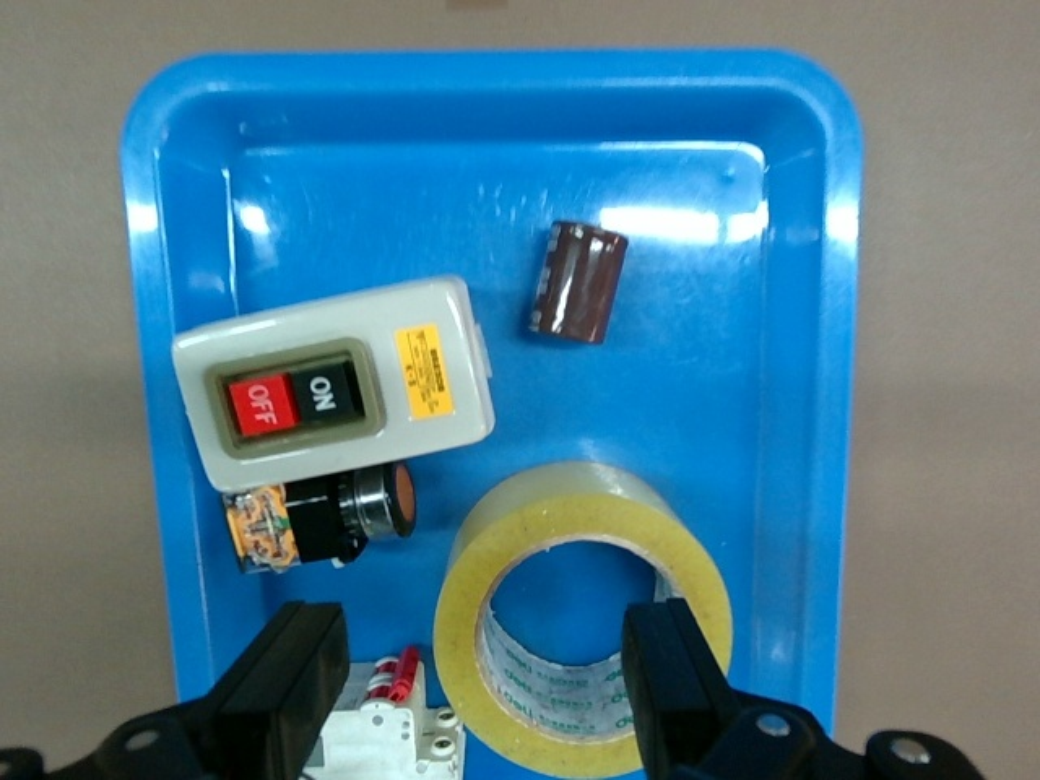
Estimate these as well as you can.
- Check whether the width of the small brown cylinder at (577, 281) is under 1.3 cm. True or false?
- False.
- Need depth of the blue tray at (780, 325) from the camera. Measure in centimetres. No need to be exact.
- 25 cm.
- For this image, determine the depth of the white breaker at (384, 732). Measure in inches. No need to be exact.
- 10 in.
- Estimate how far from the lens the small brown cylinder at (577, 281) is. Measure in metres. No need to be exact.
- 0.23 m.
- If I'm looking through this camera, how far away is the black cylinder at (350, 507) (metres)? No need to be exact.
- 0.24 m.
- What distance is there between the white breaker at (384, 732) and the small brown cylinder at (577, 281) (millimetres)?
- 190 mm.
